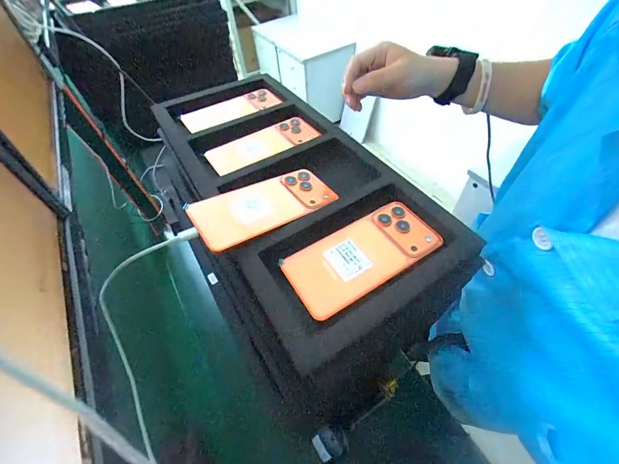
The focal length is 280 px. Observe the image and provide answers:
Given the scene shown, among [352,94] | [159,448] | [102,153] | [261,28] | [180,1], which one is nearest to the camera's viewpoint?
[352,94]

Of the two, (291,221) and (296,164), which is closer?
(291,221)

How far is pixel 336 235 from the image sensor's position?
0.31 metres

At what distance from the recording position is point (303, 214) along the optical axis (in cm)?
31.9

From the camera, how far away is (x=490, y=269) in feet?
1.11

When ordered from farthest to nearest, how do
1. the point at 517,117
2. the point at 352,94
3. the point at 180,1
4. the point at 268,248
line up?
the point at 180,1 > the point at 517,117 > the point at 352,94 > the point at 268,248

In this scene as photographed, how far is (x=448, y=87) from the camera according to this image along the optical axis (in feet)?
1.30

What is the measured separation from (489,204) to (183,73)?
1312 mm

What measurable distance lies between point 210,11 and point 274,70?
130.4 centimetres

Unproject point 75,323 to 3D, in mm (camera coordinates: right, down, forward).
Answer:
(-188, 73, 226)

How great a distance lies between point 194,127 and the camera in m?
0.47

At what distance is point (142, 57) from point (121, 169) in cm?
51.4

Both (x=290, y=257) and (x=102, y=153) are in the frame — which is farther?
(x=102, y=153)

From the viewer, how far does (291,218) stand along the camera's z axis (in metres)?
0.31

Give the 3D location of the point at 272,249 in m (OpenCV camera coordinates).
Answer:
(-0.039, 0.019, 0.296)

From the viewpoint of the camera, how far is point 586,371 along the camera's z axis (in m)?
0.19

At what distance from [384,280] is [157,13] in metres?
1.10

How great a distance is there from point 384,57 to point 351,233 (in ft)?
0.80

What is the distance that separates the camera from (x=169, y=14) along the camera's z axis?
0.91 metres

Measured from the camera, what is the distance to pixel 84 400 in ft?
0.64

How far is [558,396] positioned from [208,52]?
1.30 m

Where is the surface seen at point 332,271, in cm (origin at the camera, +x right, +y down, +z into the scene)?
(2.3, 4.0, 28.4)

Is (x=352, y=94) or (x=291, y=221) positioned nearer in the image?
(x=291, y=221)
